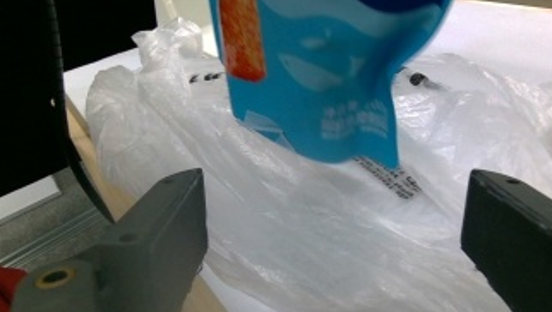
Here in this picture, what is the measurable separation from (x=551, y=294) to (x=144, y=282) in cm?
7.4

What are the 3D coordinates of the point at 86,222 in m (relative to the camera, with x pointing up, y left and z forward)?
(-0.238, 0.678, 1.375)

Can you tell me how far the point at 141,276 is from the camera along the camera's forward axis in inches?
2.54

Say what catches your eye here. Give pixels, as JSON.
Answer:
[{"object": "plastic bag", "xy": [342, 220]}]

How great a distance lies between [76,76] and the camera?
1.762 feet

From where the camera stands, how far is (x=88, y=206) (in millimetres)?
1446

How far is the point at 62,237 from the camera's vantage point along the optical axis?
133.3cm

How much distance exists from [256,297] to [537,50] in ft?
1.203

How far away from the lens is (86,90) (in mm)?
490

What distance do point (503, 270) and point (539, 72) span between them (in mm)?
323

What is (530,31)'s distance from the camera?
395 millimetres

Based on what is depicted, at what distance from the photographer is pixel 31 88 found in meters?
1.267

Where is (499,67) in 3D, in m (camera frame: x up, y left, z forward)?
(0.085, -0.214, 0.343)

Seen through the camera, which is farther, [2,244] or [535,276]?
[2,244]

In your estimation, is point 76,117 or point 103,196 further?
point 76,117

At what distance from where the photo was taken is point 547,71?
0.323m

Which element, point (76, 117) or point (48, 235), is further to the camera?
point (48, 235)
